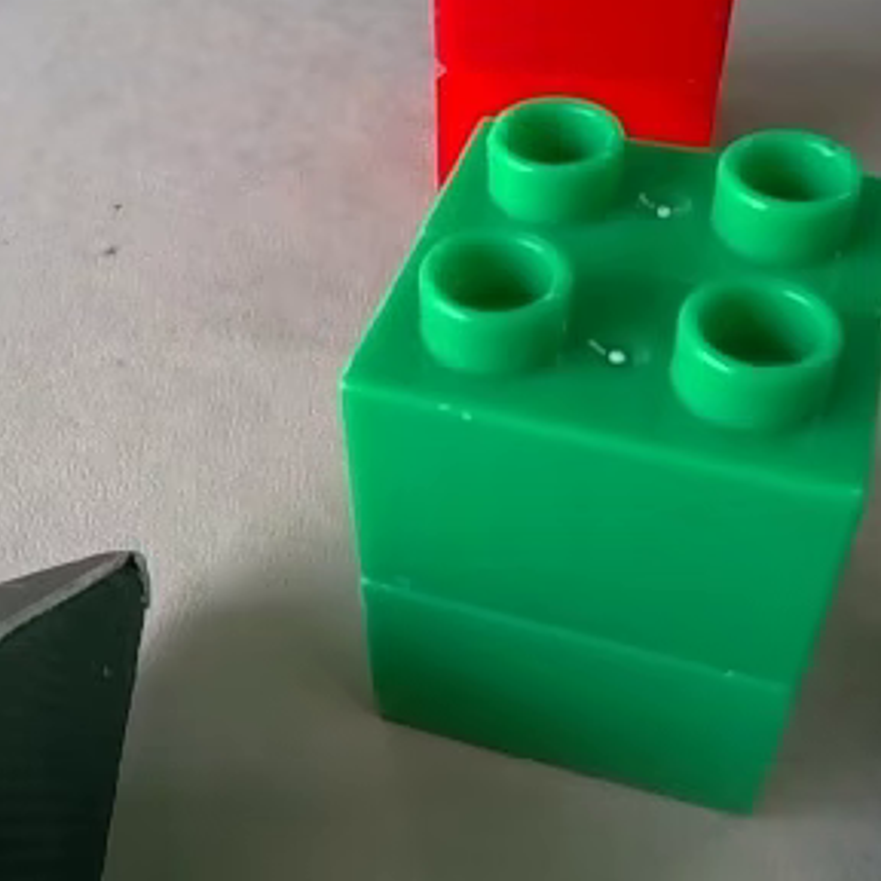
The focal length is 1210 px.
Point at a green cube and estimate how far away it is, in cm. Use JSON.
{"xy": [613, 383], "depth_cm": 7.2}
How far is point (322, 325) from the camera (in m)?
0.127
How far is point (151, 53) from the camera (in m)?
0.165
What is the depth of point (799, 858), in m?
0.089
